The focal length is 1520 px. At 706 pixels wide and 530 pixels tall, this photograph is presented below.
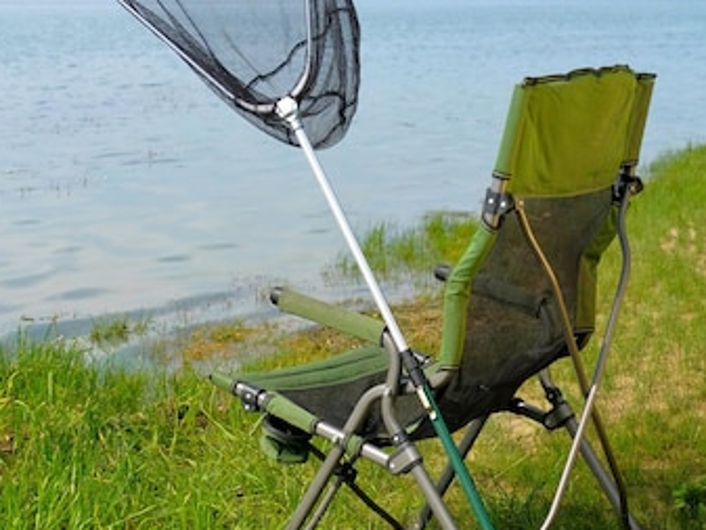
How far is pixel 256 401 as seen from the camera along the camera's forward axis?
3.84 metres

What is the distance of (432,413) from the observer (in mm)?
3542

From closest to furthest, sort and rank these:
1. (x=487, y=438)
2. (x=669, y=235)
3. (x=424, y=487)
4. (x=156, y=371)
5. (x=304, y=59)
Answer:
1. (x=424, y=487)
2. (x=304, y=59)
3. (x=487, y=438)
4. (x=156, y=371)
5. (x=669, y=235)

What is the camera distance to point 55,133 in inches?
864

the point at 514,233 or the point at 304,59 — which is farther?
the point at 304,59

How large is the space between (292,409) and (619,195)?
3.30 ft

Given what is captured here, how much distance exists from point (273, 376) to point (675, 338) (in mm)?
3368

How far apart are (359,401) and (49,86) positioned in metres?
27.7

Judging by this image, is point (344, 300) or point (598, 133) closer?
point (598, 133)

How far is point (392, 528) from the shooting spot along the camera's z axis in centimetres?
454

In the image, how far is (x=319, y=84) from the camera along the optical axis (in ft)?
14.2

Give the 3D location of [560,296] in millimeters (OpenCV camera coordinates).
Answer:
(494, 75, 3631)

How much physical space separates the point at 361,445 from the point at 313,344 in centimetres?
475

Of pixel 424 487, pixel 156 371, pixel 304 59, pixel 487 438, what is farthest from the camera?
pixel 156 371

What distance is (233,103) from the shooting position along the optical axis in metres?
4.26

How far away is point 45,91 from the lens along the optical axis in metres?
29.3

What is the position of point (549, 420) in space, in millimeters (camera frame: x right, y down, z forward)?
(533, 420, 4127)

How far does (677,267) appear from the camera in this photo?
8502 millimetres

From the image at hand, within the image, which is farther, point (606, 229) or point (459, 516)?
point (459, 516)

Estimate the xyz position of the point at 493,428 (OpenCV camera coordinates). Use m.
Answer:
(0.55, 0.64, 5.93)

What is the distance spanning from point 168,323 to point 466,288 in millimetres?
6187

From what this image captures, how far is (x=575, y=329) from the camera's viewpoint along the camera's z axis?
3.98 meters

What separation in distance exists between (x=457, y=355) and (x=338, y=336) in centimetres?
490
